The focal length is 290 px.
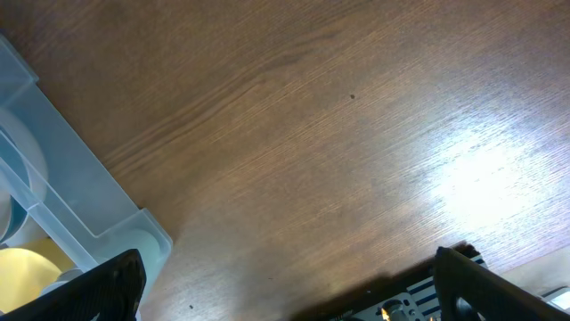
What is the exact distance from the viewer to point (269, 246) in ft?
1.30

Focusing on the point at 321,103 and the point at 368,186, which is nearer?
the point at 321,103

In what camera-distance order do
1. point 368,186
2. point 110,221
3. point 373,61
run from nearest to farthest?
point 373,61, point 368,186, point 110,221

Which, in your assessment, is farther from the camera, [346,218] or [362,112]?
[346,218]

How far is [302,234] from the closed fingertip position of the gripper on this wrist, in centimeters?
30.3

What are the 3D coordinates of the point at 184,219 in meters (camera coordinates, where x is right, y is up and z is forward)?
(-0.133, -0.082, 0.394)

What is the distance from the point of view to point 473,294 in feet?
0.24

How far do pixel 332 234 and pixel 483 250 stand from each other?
0.20 metres

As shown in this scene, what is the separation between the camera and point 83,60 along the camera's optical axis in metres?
0.35

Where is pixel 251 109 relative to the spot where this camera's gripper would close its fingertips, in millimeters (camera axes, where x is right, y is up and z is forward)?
(-37, 96, 257)

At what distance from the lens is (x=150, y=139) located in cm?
36.9

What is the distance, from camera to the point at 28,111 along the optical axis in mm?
365

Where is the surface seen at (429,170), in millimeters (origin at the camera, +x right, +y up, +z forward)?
(183, -14, 358)

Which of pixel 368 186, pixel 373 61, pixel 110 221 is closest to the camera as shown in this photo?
pixel 373 61

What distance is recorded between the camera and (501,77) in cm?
32.6

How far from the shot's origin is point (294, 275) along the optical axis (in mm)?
406

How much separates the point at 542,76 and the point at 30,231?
2.137 ft

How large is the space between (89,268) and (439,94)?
16.25 inches

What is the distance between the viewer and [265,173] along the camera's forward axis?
1.217ft

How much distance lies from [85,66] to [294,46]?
257mm

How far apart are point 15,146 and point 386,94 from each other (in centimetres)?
43.0

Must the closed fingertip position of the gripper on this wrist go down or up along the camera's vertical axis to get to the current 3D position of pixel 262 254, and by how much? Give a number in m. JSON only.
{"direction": "down", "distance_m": 0.097}

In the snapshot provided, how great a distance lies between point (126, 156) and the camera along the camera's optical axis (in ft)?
1.24

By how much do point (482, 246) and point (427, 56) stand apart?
0.26 metres

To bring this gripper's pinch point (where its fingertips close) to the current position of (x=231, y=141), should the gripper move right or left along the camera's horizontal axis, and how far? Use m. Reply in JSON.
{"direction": "left", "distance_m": 0.064}

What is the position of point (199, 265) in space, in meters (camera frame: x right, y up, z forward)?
(-0.119, -0.151, 0.411)

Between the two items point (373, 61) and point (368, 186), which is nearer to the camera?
point (373, 61)
